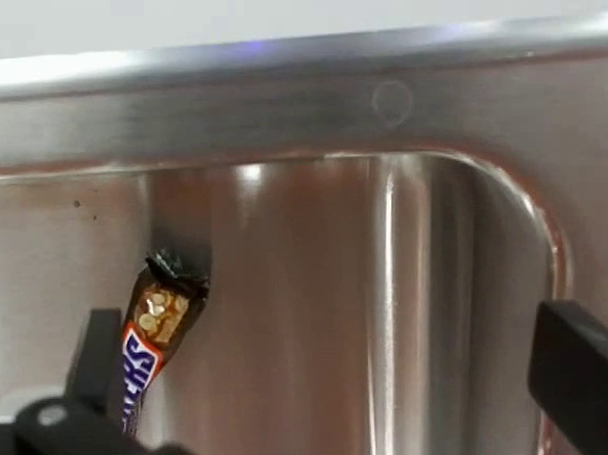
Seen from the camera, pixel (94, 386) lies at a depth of 11.9 cm.
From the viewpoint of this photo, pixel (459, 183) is 28.6 cm away.
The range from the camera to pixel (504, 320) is 28.7 cm.
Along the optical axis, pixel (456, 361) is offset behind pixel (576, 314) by 17.8 cm.
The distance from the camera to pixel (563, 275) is 24.9 cm.
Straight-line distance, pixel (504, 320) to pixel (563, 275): 4.3 cm.
